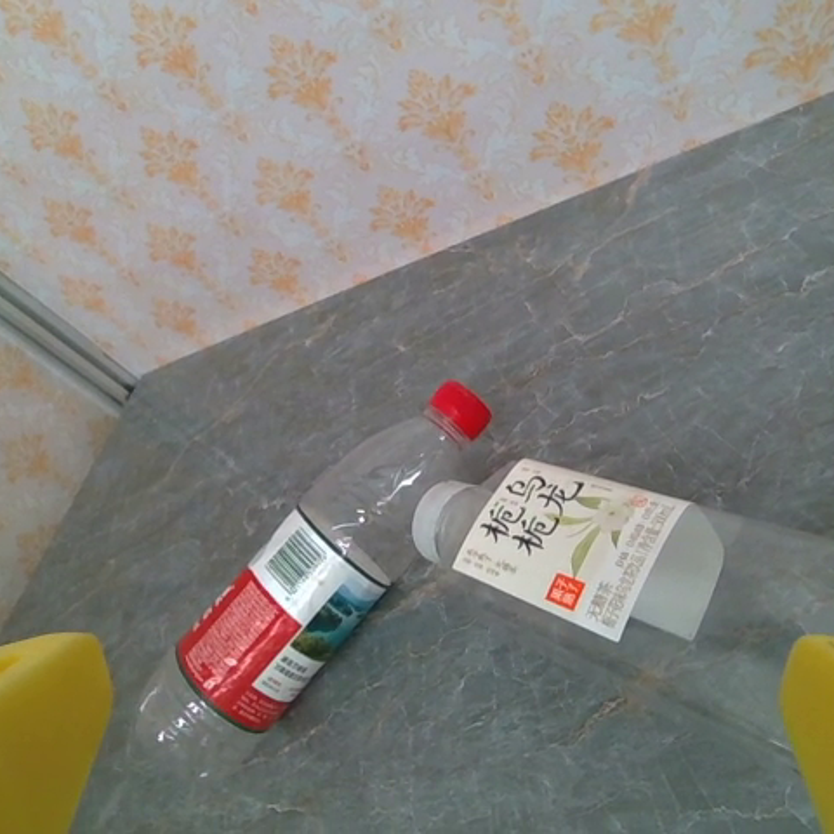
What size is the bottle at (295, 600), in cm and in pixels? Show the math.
Physical size ≈ 22.1 cm
Edge pixels: (162, 757), (471, 393)
Apparent size = √((471 - 162)² + (757 - 393)²) = 477 px
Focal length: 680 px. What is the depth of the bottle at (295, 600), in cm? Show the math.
Depth = focal length × physical size / apparent size = 680 × 22.1 / 477 = 31.5 cm
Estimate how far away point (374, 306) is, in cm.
54.3
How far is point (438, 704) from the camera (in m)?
0.30
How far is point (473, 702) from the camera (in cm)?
29.0
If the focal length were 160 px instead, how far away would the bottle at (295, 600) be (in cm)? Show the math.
Depth = focal length × physical size / apparent size = 160 × 22.1 / 477 = 7.4 cm
